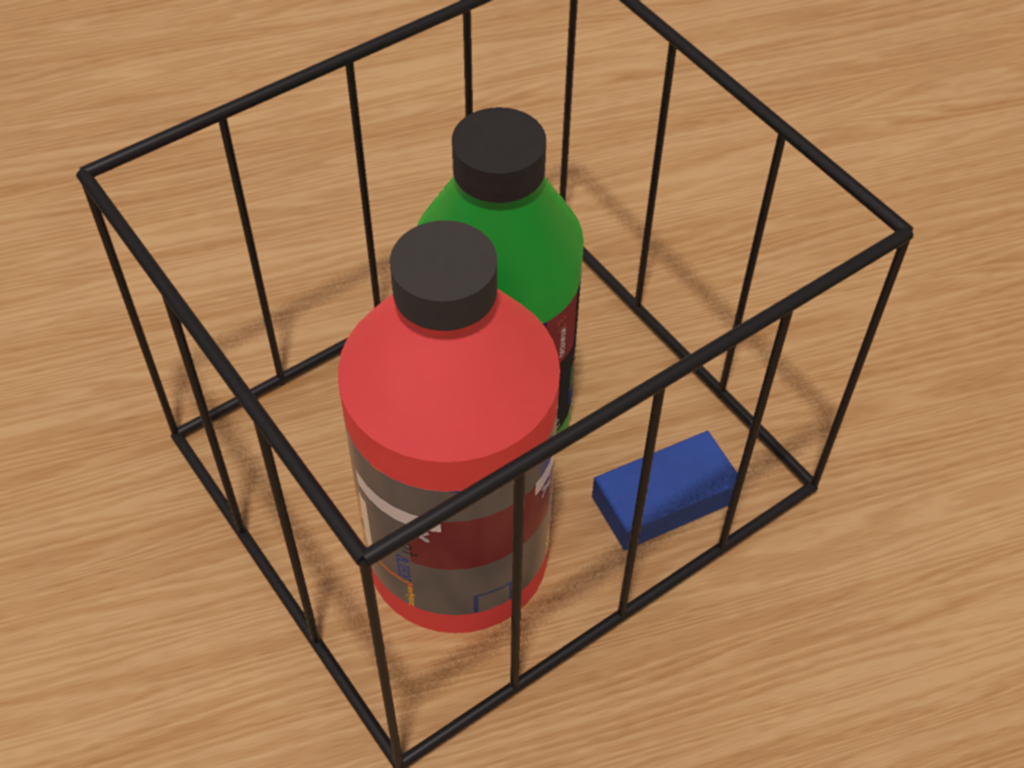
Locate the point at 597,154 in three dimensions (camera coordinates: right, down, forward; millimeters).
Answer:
(41, -110, 624)

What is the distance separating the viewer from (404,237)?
368mm

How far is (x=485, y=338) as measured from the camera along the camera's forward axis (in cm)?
37.5

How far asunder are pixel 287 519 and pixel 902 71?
1.392ft

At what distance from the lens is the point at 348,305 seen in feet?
1.86

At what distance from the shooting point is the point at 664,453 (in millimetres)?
505

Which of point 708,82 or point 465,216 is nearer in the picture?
point 465,216

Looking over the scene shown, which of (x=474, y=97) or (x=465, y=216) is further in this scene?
(x=474, y=97)

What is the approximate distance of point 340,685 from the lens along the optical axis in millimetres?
460

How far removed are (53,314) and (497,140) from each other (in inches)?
9.86

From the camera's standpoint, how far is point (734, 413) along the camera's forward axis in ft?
1.76

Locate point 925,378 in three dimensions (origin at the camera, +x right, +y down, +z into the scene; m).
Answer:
(0.173, -0.002, 0.547)

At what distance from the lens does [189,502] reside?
1.669ft

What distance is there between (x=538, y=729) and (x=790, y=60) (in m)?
0.38

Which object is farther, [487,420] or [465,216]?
[465,216]

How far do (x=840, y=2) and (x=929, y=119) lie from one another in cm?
9.5

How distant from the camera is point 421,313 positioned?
0.36 meters
